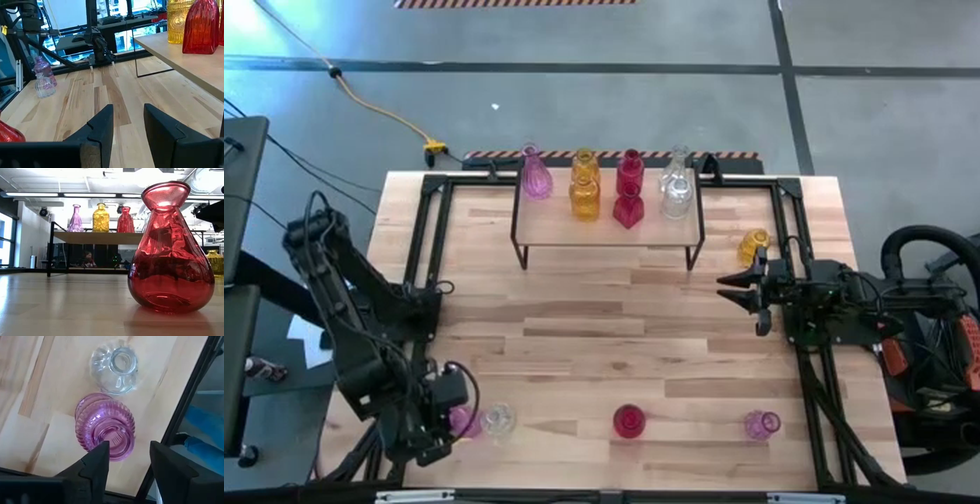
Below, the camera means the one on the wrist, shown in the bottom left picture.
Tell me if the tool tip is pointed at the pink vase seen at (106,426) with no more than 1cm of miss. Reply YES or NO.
NO
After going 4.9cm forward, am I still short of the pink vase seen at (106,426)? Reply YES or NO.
NO
